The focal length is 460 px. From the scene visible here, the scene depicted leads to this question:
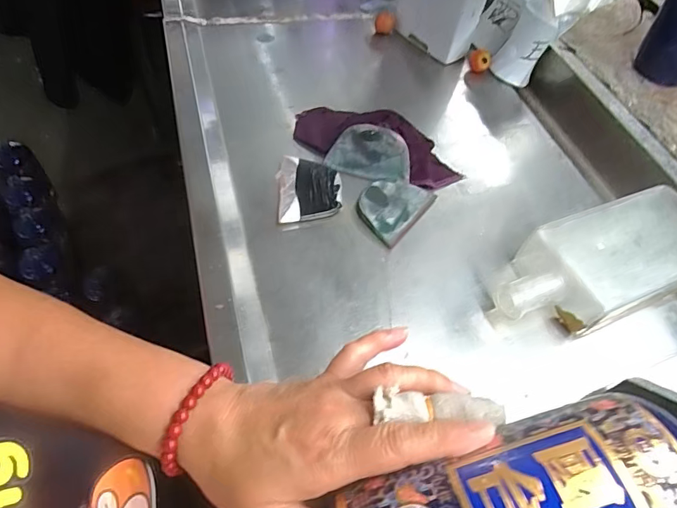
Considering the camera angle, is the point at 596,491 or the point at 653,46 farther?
the point at 653,46

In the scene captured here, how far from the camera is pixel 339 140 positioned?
18.61 inches

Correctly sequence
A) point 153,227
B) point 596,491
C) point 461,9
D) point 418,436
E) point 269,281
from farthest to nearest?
point 153,227, point 461,9, point 269,281, point 418,436, point 596,491

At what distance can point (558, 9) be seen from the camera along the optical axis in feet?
1.340

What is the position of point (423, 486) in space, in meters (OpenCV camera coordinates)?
(0.038, 0.104, 0.205)

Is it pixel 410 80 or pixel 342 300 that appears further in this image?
pixel 410 80

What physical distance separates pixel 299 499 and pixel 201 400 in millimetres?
76

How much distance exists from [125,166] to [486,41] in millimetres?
1027

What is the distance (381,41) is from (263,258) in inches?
15.67

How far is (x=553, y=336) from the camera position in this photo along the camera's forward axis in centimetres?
40.2

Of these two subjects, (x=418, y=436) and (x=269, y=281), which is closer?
(x=418, y=436)

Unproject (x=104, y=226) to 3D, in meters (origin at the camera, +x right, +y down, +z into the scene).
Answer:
(-0.555, -0.065, 1.095)

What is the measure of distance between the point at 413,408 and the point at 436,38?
0.525 m

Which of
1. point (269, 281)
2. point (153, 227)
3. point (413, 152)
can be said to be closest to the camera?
point (269, 281)

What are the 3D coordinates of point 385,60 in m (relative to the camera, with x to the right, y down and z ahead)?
(0.066, -0.269, 0.641)

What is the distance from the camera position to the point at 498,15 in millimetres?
609

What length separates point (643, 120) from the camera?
533 mm

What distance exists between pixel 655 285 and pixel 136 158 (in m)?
1.265

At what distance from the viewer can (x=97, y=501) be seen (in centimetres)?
24.0

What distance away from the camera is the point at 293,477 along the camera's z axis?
0.218 metres

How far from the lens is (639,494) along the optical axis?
0.605 ft

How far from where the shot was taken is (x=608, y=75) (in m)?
0.581

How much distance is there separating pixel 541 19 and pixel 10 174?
1.058 m
